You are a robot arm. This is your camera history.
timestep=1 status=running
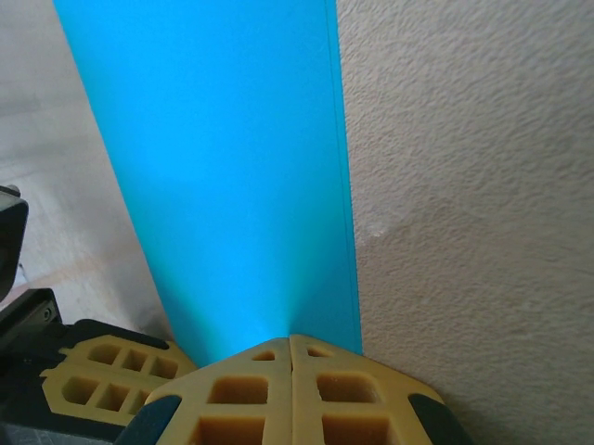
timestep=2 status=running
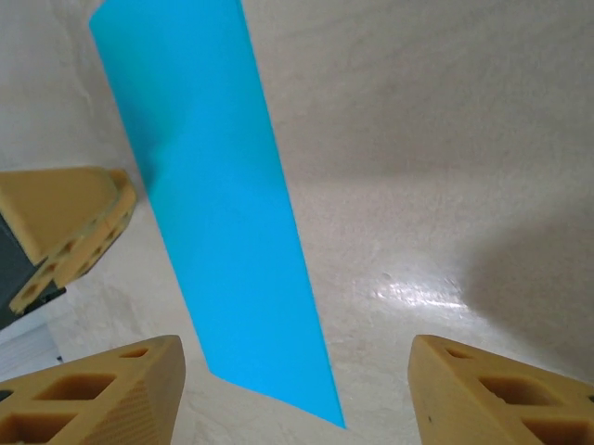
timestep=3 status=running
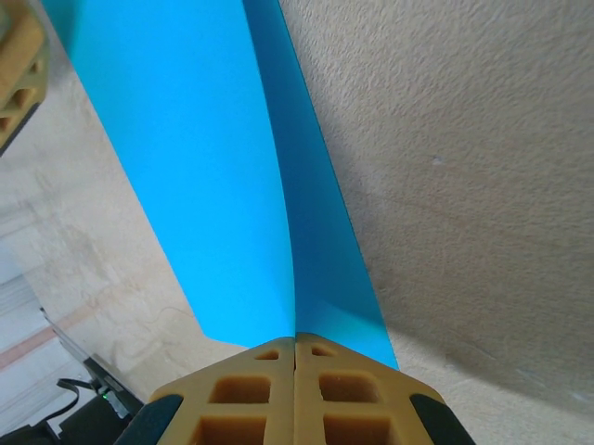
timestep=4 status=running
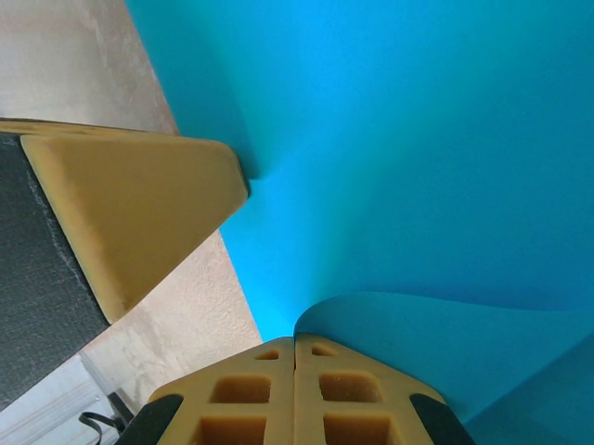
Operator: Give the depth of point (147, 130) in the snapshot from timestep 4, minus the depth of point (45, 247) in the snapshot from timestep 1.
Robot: -8.1 inches
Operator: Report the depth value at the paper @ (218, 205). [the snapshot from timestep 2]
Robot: ~6.4 inches
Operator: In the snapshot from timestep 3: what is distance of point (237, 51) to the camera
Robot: ~3.3 inches
